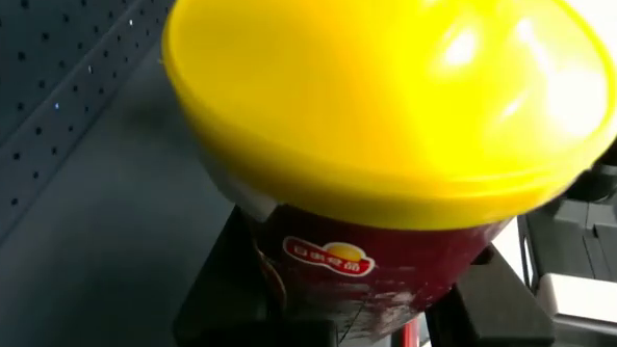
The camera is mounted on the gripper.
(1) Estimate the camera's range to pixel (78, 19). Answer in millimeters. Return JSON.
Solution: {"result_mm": 290}
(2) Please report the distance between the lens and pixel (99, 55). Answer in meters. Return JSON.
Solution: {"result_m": 0.320}
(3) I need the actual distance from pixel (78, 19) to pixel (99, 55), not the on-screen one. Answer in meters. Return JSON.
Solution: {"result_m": 0.036}
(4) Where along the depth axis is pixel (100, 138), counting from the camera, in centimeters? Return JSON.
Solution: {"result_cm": 31.5}
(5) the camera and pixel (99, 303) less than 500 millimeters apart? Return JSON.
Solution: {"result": true}
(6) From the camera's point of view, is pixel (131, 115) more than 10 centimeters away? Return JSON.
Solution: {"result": true}
